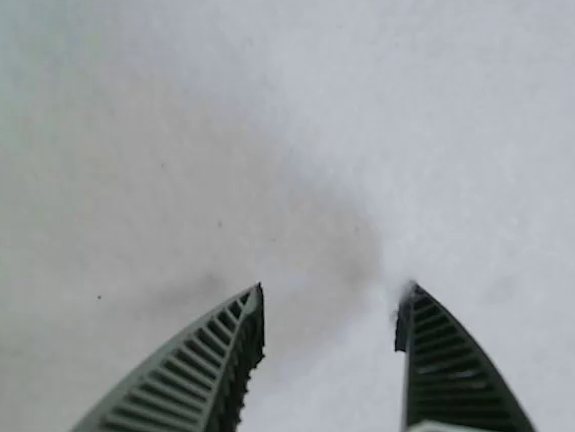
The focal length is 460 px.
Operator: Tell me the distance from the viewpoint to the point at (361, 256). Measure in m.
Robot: about 0.139 m
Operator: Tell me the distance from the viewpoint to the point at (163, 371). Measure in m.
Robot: about 0.091 m
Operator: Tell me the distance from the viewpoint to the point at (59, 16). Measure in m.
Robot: about 0.128 m
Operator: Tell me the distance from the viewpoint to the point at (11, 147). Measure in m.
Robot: about 0.128 m
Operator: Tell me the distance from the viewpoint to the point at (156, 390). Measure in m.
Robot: about 0.087 m
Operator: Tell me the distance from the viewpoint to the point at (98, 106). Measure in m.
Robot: about 0.130 m
